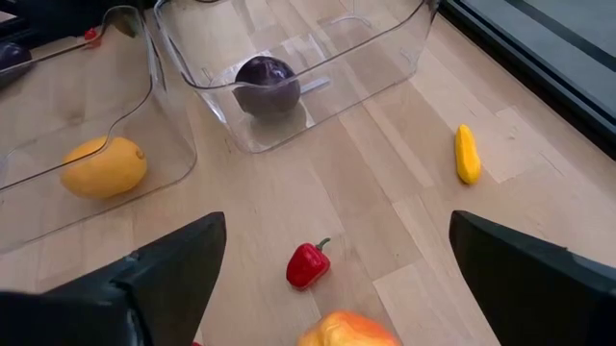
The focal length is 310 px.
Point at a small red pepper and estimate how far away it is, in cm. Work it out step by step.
Position in the image: (309, 263)
Endpoints: (297, 248), (323, 274)
Span in pixels = √((323 - 297)² + (274 - 248)²) = 37 px
Physical span ≈ 2.9 cm
Depth = focal length × physical span / span in pixels = 310 × 2.9 / 37 = 24.3 cm
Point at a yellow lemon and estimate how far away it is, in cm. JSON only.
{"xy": [108, 173], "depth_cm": 28.8}
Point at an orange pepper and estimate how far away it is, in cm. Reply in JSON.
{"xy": [345, 330], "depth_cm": 18.4}
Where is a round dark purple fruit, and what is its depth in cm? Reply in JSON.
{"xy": [268, 100], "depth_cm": 28.3}
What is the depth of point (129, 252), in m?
0.295
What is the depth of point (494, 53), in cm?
36.1
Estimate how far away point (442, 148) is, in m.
0.309
